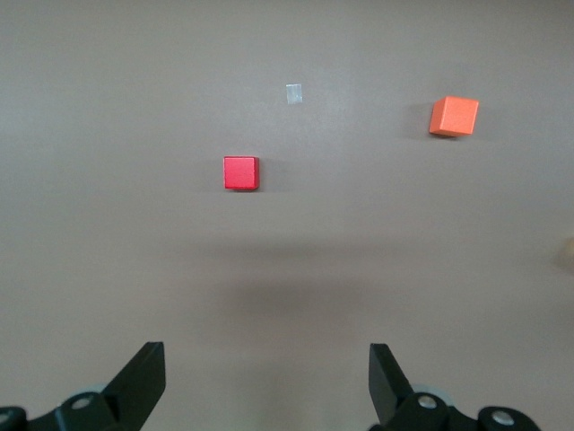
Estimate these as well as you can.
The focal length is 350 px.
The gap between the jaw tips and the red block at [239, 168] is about 399 mm.
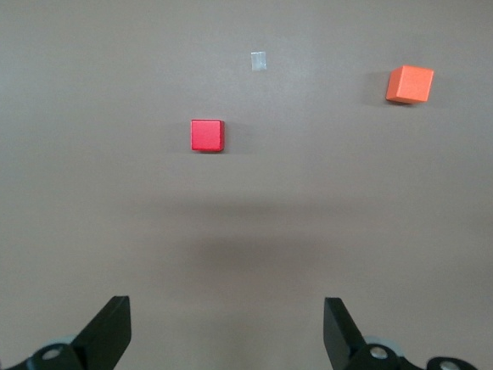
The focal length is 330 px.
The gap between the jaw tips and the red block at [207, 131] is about 396 mm.
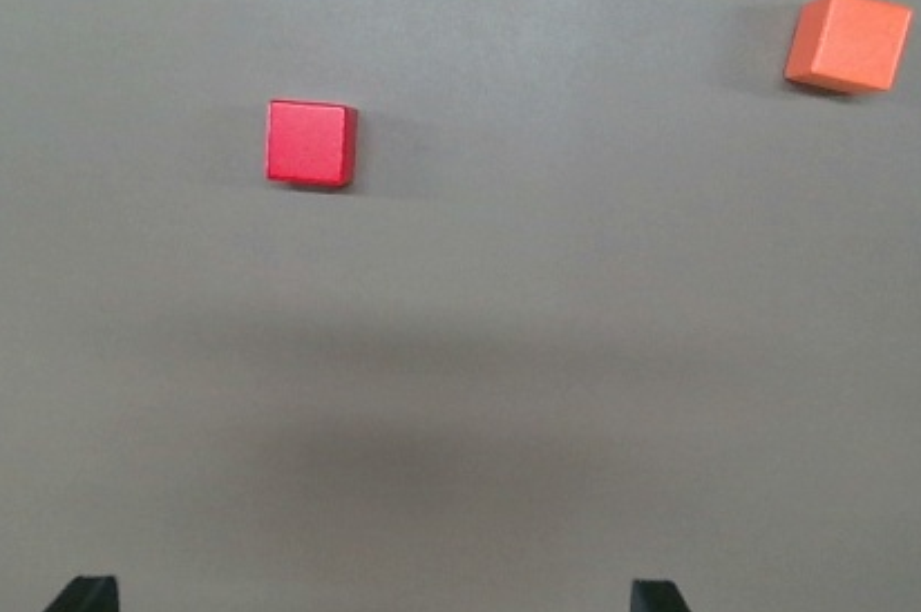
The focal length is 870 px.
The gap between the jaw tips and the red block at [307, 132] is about 400 mm.
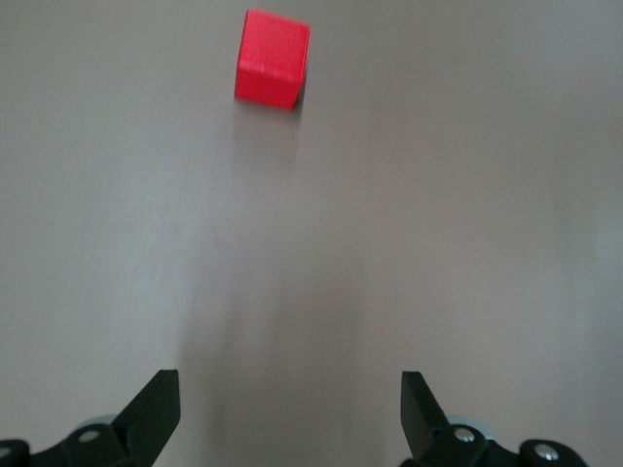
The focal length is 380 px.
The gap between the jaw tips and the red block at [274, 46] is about 226 mm.
